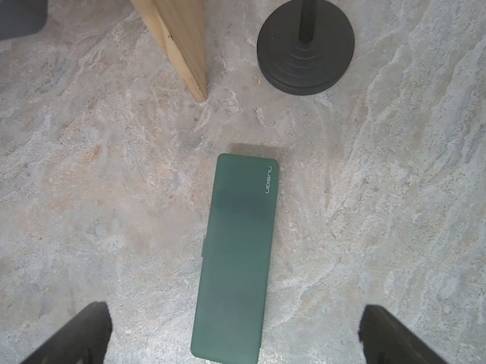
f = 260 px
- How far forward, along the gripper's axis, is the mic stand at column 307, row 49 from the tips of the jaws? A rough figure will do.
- 266 mm
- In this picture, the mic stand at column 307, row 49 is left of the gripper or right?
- right
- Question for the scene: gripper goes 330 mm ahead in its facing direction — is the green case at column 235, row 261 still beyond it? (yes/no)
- no
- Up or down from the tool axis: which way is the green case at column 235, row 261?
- down
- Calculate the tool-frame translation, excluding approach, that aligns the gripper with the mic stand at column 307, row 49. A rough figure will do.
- right 82 mm / up 62 mm
